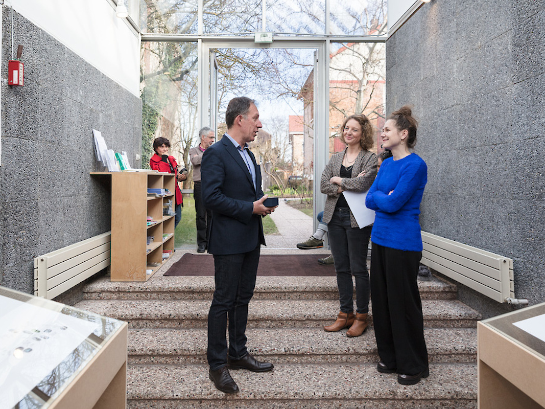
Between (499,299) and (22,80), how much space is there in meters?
3.45

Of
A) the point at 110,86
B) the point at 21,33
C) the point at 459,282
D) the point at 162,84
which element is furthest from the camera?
the point at 162,84

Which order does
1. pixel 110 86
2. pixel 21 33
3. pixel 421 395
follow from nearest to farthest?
pixel 421 395, pixel 21 33, pixel 110 86

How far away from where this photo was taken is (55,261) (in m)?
2.66

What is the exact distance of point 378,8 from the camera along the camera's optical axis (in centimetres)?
514

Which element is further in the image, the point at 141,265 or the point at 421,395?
the point at 141,265

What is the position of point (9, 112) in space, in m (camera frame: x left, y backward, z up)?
(1.62, -2.29, 0.57)

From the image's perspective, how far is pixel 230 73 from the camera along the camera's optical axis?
5.28 m

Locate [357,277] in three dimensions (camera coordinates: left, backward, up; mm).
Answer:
(-592, -2548, -508)

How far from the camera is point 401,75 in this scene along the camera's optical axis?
444cm

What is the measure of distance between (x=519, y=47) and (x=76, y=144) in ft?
11.3

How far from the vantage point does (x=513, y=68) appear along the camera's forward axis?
2460 mm

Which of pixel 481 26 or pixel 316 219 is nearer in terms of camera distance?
pixel 481 26

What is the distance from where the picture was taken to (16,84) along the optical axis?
7.53ft

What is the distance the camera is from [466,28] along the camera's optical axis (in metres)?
3.03

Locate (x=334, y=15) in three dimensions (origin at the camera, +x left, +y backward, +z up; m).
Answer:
(-0.89, -5.21, 2.69)

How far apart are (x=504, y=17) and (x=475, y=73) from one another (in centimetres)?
44

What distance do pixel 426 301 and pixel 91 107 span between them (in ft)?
11.5

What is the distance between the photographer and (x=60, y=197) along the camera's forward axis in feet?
9.51

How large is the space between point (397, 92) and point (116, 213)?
355 cm

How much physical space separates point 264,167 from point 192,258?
1589 mm

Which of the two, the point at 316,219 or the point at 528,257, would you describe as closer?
the point at 528,257

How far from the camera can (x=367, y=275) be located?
2.54 meters
